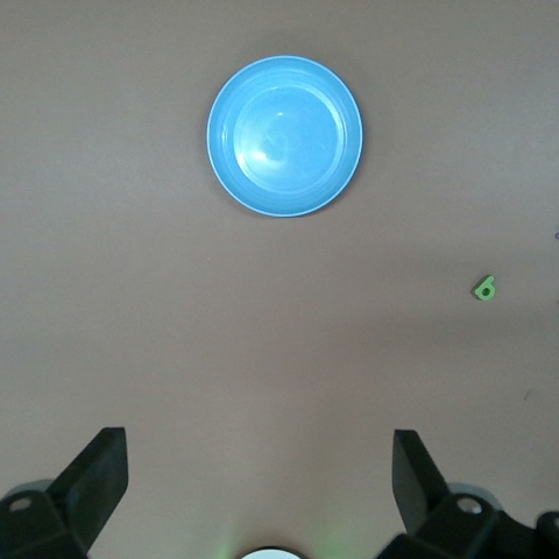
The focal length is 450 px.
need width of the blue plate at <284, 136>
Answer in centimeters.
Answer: Roughly 20.1 centimetres.
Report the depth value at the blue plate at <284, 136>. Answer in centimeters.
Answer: About 59.5 centimetres.
